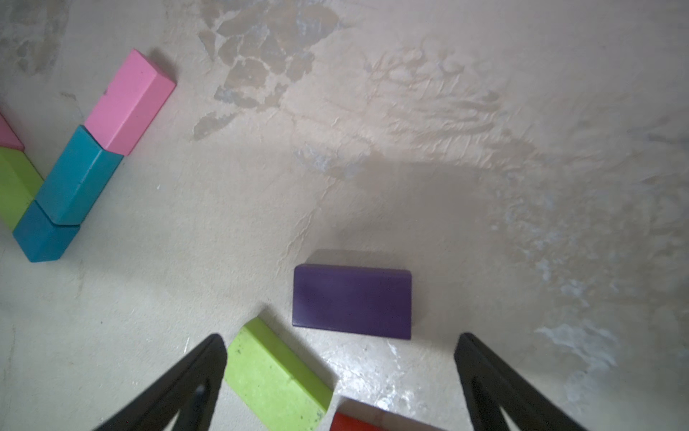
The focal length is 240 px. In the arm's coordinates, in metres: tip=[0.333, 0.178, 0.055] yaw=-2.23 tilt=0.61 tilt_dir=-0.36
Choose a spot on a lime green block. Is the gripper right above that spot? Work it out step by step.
Lime green block: at (273, 382)
Where the gripper would land: (352, 328)
Error right in the picture: about -0.042 m
Error up in the picture: about -0.029 m
Picture right, in the arm's axes = (cos(yaw), sin(yaw)) = (cos(-2.23), sin(-2.23)) = (-0.612, -0.790)
Picture up, in the arm's axes = (-sin(yaw), cos(yaw)) = (0.790, -0.612)
Move = error right * picture right + error up * picture up = -0.042 * (-0.612, -0.790) + (-0.029) * (0.790, -0.612) = (0.003, 0.051) m
Target = tip + move = (0.333, 0.178) + (0.003, 0.051) = (0.336, 0.229) m
Distance to move = sqrt(0.003^2 + 0.051^2) = 0.051 m
Lined up (within 0.02 m)? 0.051 >= 0.02, so no
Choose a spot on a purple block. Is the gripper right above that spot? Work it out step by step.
Purple block: at (355, 300)
Where the gripper would land: (352, 328)
Error right in the picture: about 0.002 m
Error up in the picture: about 0.013 m
Picture right, in the arm's axes = (cos(yaw), sin(yaw)) = (cos(-2.23), sin(-2.23)) = (-0.612, -0.790)
Picture up, in the arm's axes = (-sin(yaw), cos(yaw)) = (0.790, -0.612)
Move = error right * picture right + error up * picture up = 0.002 * (-0.612, -0.790) + 0.013 * (0.790, -0.612) = (0.009, -0.010) m
Target = tip + move = (0.333, 0.178) + (0.009, -0.010) = (0.342, 0.168) m
Distance to move = sqrt(0.009^2 + (-0.010)^2) = 0.013 m
Lined up (within 0.02 m)? 0.013 < 0.02, so yes
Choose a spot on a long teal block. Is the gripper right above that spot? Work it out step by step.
Long teal block: at (70, 190)
Where the gripper would land: (352, 328)
Error right in the picture: about -0.195 m
Error up in the picture: about 0.072 m
Picture right, in the arm's axes = (cos(yaw), sin(yaw)) = (cos(-2.23), sin(-2.23)) = (-0.612, -0.790)
Picture up, in the arm's axes = (-sin(yaw), cos(yaw)) = (0.790, -0.612)
Move = error right * picture right + error up * picture up = -0.195 * (-0.612, -0.790) + 0.072 * (0.790, -0.612) = (0.176, 0.110) m
Target = tip + move = (0.333, 0.178) + (0.176, 0.110) = (0.509, 0.288) m
Distance to move = sqrt(0.176^2 + 0.110^2) = 0.208 m
Lined up (within 0.02 m)? 0.208 >= 0.02, so no
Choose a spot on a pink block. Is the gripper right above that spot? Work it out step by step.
Pink block: at (140, 88)
Where the gripper would land: (352, 328)
Error right in the picture: about -0.140 m
Error up in the picture: about 0.133 m
Picture right, in the arm's axes = (cos(yaw), sin(yaw)) = (cos(-2.23), sin(-2.23)) = (-0.612, -0.790)
Picture up, in the arm's axes = (-sin(yaw), cos(yaw)) = (0.790, -0.612)
Move = error right * picture right + error up * picture up = -0.140 * (-0.612, -0.790) + 0.133 * (0.790, -0.612) = (0.191, 0.029) m
Target = tip + move = (0.333, 0.178) + (0.191, 0.029) = (0.524, 0.207) m
Distance to move = sqrt(0.191^2 + 0.029^2) = 0.193 m
Lined up (within 0.02 m)? 0.193 >= 0.02, so no
